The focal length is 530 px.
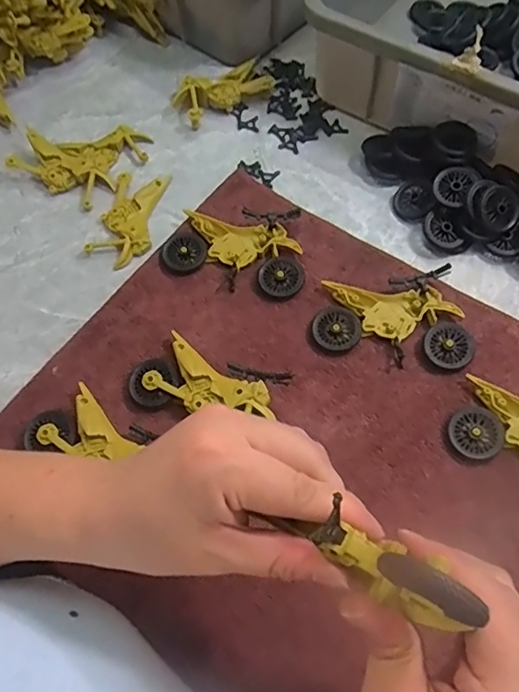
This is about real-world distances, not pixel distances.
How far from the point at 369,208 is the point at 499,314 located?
14.6cm

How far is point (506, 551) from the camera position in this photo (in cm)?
33.9

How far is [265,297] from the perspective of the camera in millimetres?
429

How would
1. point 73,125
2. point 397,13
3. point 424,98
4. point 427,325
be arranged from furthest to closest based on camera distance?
point 397,13 → point 73,125 → point 424,98 → point 427,325

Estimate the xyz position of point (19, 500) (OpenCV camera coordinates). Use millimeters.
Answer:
(-109, 70, 243)

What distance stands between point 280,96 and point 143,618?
48.4cm

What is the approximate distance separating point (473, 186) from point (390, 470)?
0.801 feet

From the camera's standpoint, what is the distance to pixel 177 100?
0.54 m

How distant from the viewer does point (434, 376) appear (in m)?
0.40

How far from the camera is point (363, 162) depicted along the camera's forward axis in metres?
0.50

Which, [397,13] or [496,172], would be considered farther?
[397,13]

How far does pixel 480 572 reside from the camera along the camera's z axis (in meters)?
0.20

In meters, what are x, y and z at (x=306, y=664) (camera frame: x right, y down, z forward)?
(0.028, 0.191, 0.319)

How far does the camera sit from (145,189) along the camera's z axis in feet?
1.60

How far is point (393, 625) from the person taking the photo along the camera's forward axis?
20.5cm

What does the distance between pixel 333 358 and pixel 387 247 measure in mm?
123

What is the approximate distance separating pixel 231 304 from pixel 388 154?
203mm

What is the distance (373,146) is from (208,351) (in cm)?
25.3

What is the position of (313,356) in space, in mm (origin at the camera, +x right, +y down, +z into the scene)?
(41, 8, 408)

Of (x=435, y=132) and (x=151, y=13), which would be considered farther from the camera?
(x=151, y=13)

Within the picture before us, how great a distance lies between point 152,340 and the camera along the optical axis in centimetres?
41.6

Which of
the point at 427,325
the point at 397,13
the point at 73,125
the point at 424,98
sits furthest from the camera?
the point at 397,13

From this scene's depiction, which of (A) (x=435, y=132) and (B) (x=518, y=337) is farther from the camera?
(A) (x=435, y=132)
